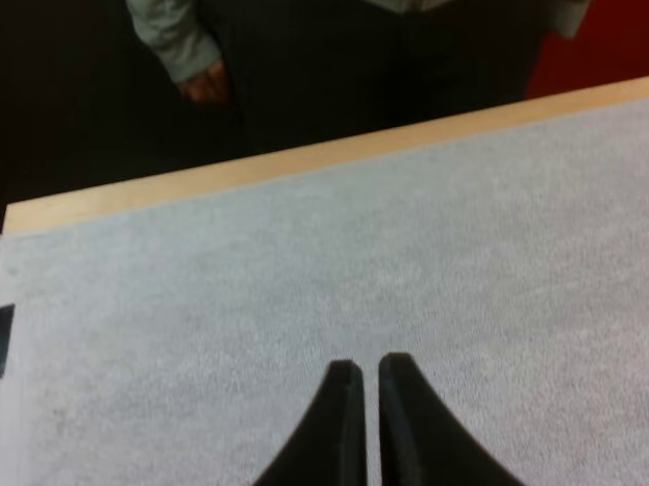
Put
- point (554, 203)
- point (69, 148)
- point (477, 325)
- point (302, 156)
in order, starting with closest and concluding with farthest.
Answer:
point (477, 325)
point (554, 203)
point (302, 156)
point (69, 148)

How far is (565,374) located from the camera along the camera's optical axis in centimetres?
43.2

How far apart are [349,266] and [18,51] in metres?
0.62

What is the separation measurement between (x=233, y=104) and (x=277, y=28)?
0.15 m

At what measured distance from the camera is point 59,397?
0.49 meters

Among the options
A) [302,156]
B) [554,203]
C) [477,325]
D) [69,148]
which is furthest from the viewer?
[69,148]

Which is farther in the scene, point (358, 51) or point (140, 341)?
point (358, 51)

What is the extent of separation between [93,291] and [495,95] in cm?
55.3

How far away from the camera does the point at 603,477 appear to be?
36.6 cm

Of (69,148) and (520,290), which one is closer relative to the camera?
(520,290)

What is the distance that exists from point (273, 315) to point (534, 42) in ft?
1.72

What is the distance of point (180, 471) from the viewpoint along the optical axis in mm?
419

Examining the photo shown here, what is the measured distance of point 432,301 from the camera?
0.50 m

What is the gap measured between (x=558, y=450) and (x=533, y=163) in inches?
12.46

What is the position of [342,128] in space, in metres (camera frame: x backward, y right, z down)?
(-0.838, 0.023, -0.151)

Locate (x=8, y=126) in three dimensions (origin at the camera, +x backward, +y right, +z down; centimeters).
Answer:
(-96.2, -46.9, -17.3)

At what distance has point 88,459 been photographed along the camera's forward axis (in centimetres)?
44.1

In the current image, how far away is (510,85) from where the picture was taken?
0.83 metres

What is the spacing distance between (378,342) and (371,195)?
0.632 feet

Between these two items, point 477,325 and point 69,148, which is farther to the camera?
point 69,148

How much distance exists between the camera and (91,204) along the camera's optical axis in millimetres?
681

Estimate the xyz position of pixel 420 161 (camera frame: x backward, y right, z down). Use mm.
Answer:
(-647, 98, -83)

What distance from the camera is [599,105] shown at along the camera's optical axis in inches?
26.79
